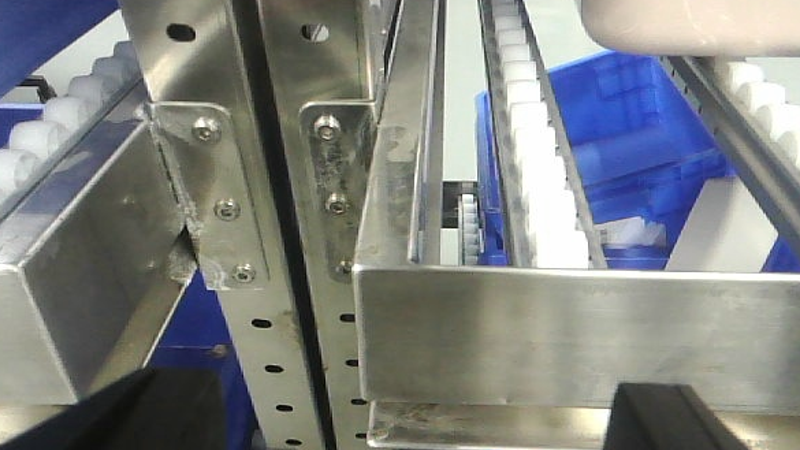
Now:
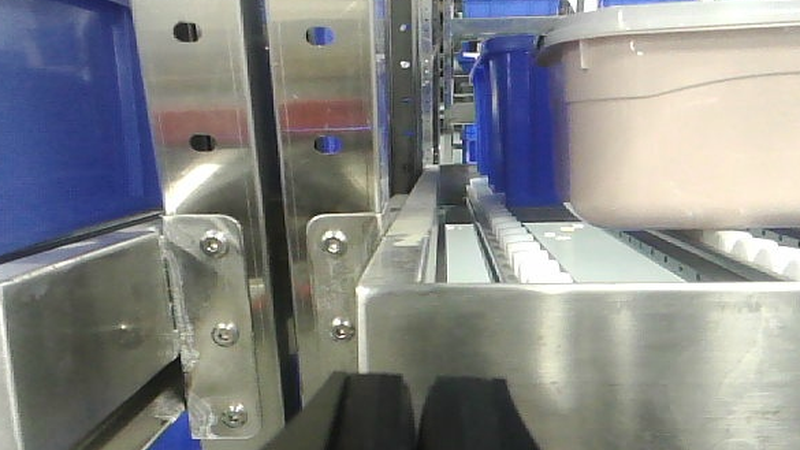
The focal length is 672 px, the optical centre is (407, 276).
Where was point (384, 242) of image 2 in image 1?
[379, 149]
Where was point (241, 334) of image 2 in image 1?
[242, 208]
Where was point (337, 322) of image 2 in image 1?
[333, 198]
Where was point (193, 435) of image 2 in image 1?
[207, 287]
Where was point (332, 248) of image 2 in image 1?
[326, 135]
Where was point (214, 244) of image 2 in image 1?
[205, 132]
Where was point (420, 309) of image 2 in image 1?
[414, 286]
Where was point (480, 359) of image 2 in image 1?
[468, 324]
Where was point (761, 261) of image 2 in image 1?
[761, 119]
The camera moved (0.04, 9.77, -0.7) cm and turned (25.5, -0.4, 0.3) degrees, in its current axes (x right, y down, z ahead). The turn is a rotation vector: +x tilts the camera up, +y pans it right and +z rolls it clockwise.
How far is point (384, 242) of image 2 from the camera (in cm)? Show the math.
Same point in image 1: (379, 149)
Lens distortion: small
With the camera's turn undone = (379, 149) rotated by (-25.5, 0.4, -0.3) degrees = (383, 454)
Disparity in y = 454 − 242 = 212 px
Pixels from centre = 454 − 276 = 178 px
Depth = (focal length × move down − pixels from centre × move ahead) / disparity = (672 × 9.77 − 178 × (-0.7)) / 212 = (6565.44 − (-124.6)) / 212 = 6690.04 / 212 = 31.6 cm
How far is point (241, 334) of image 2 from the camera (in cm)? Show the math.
Same point in image 1: (242, 208)
Lens distortion: small
With the camera's turn undone = (242, 208) rotated by (-25.5, 0.4, -0.3) degrees = (238, 518)
Disparity in y = 518 − 334 = 184 px
Pixels from centre = 518 − 276 = 242 px
Depth = (focal length × move down − pixels from centre × move ahead) / disparity = (672 × 9.77 − 242 × (-0.7)) / 184 = (6565.44 − (-169.4)) / 184 = 6734.84 / 184 = 36.6 cm
